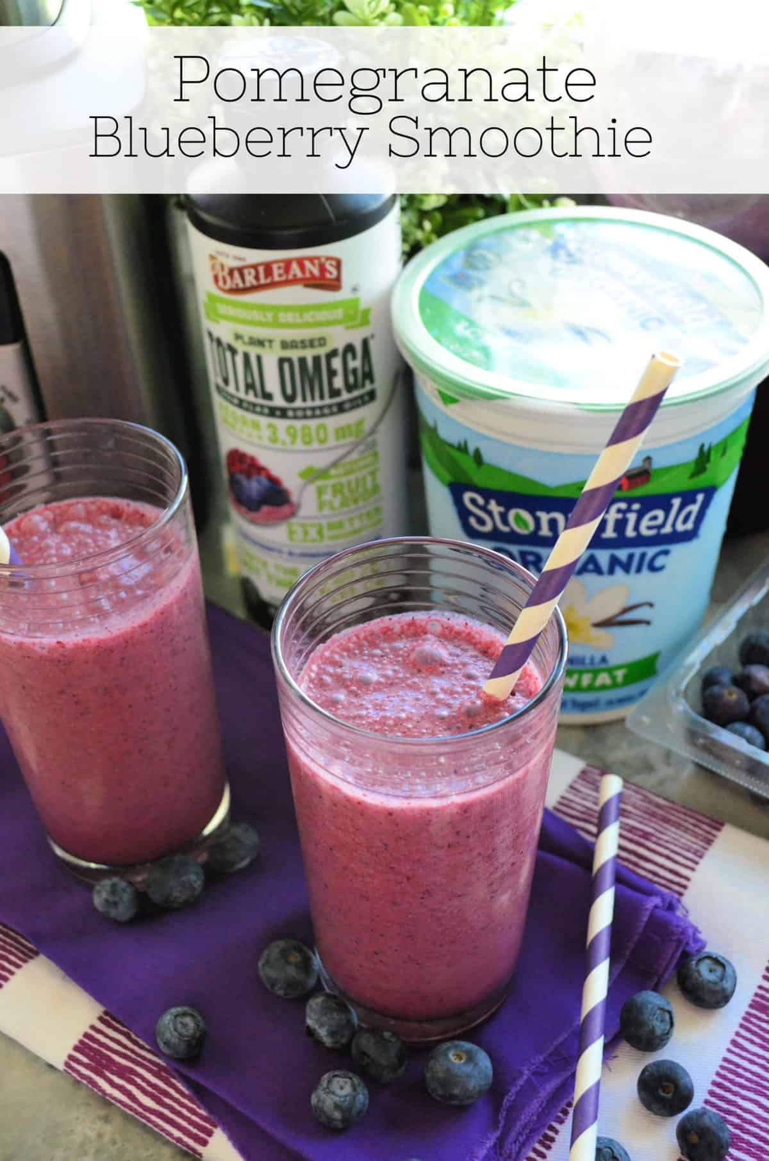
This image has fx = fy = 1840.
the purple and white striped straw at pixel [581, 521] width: 0.7 centimetres
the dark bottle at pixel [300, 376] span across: 6.8 centimetres
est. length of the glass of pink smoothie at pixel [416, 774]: 14.5 centimetres
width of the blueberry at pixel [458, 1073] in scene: 1.8 centimetres
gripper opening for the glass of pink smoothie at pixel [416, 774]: 7.3 centimetres
